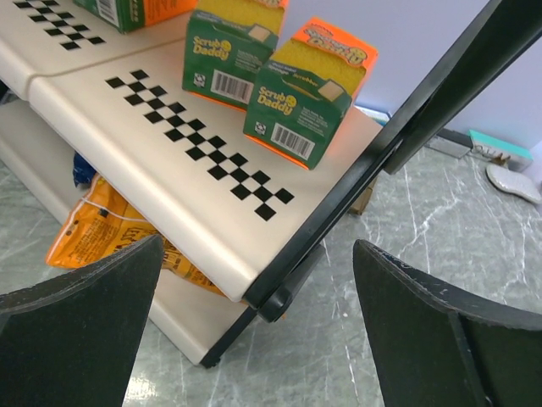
Let me check the distance from the spot at <306, 388> to the spot at <132, 89>. (Unit: inches) Leave out the unit. 14.9
Kindly provide the distance between the spot at <40, 137> and the spot at <18, 36>. (Unit: inches) Leave out the unit. 8.6
Tell me the distance from the viewpoint to the spot at <132, 89>. (Unit: inches) Leave out the unit. 11.0
How far back from the lens is the spot at <306, 388> in inches? Leave out the unit. 15.7
The spot at <40, 137> — depth in inches? Leave out the unit. 18.2
Let me know the depth of the spot at <18, 36>. (Unit: inches) Leave out the unit. 10.9
Need to know how much deeper the spot at <295, 28> is than the spot at <161, 44>. (Unit: inches) Leave out the unit. 11.0
